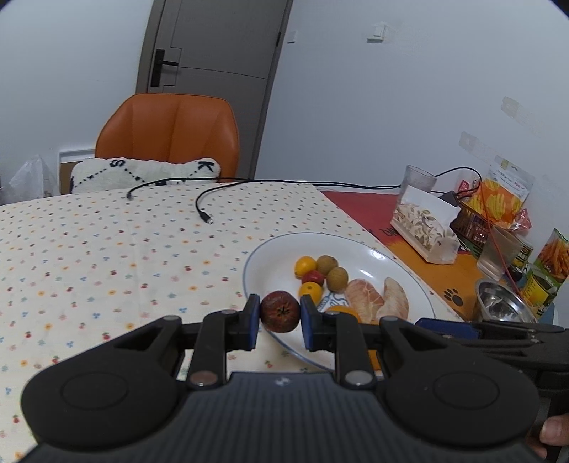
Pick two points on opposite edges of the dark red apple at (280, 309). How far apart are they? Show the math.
Actual span ≈ 2.3 cm
Edge pixels: (280, 290), (280, 333)
Span in the image = 333 - 290 = 43 px
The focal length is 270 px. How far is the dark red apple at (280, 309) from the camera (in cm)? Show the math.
Distance from the camera = focal length × actual span / span in the image = 270 × 2.3 / 43 = 14.4 cm
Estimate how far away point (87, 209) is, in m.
0.34
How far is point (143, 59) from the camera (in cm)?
111.0
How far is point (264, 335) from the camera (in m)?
0.23
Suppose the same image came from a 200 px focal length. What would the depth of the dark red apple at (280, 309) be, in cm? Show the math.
Distance from the camera = focal length × actual span / span in the image = 200 × 2.3 / 43 = 10.7 cm
